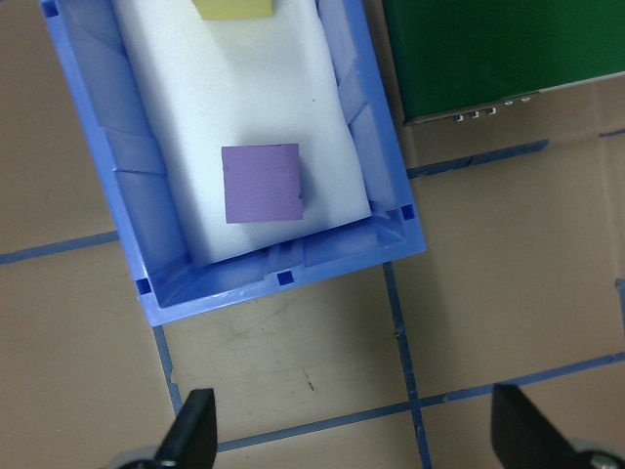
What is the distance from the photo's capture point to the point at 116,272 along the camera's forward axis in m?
0.45

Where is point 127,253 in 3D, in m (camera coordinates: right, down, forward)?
(-0.131, 0.013, 0.313)

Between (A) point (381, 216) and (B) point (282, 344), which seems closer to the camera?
(A) point (381, 216)

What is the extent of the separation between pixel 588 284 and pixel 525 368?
4.24 inches

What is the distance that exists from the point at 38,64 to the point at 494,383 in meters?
0.55

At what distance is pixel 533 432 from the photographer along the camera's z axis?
0.372ft

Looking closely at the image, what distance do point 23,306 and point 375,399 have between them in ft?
1.20

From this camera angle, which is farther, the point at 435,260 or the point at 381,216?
the point at 435,260

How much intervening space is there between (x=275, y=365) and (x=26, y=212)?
0.938ft

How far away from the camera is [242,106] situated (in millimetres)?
401

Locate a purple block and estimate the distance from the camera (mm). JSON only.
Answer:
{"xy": [262, 182], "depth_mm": 355}

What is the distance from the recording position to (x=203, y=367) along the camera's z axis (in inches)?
18.08

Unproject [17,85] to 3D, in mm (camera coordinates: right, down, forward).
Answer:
(-281, -140, 423)

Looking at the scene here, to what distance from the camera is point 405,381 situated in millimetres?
469

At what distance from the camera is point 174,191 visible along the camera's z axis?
40.5 centimetres

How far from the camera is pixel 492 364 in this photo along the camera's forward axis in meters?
0.47

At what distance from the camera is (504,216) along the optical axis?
45.2 cm
